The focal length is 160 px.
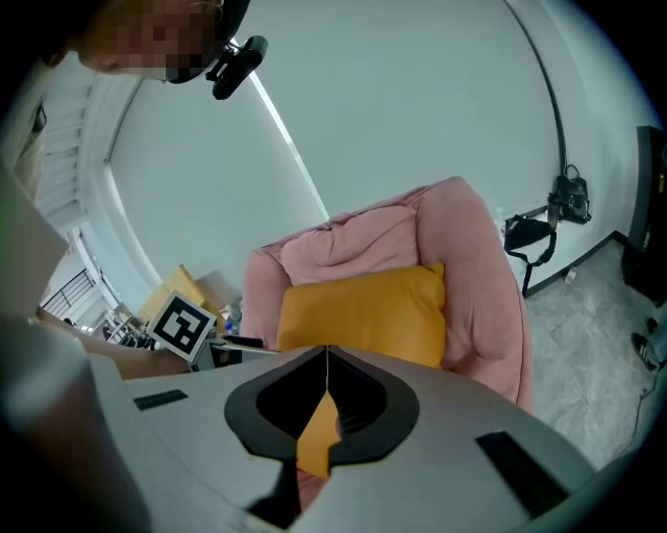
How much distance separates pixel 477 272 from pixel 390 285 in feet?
0.48

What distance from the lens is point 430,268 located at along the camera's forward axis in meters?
0.26

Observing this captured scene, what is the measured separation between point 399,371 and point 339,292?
25.7 centimetres

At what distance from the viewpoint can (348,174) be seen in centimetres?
61.0

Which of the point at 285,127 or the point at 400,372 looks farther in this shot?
the point at 285,127

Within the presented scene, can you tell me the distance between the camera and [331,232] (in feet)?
1.28

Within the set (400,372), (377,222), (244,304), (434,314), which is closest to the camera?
(400,372)

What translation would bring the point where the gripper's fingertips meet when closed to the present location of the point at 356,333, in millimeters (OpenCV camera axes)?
(49, 62, 151)

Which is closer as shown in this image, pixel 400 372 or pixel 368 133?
pixel 400 372

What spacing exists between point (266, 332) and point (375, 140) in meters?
0.80

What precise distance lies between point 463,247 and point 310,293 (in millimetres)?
326

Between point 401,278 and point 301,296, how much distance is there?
0.23 metres

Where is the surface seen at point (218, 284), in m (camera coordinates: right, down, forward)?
(-0.875, 0.139, 1.049)

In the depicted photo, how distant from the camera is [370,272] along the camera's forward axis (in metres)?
0.34

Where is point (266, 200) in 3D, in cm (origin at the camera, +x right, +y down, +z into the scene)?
(-34.5, -34.5, 74.9)

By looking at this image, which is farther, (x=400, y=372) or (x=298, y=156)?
(x=298, y=156)

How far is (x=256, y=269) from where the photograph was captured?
461 mm

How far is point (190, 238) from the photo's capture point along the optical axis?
0.87m

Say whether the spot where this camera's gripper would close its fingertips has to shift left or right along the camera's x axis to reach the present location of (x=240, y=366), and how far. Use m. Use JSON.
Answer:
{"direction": "left", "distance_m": 0.040}

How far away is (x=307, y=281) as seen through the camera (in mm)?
420

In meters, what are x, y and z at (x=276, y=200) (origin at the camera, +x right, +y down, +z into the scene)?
(-0.288, -0.341, 0.750)

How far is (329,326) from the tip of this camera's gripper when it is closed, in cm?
19.7

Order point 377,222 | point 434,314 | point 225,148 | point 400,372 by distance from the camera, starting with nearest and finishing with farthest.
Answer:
point 400,372 < point 434,314 < point 377,222 < point 225,148

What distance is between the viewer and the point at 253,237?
0.85 m

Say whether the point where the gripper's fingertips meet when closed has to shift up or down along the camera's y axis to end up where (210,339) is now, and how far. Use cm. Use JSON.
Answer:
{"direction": "down", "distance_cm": 4.2}

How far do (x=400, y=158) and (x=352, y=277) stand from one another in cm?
57.3

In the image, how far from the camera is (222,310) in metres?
0.97
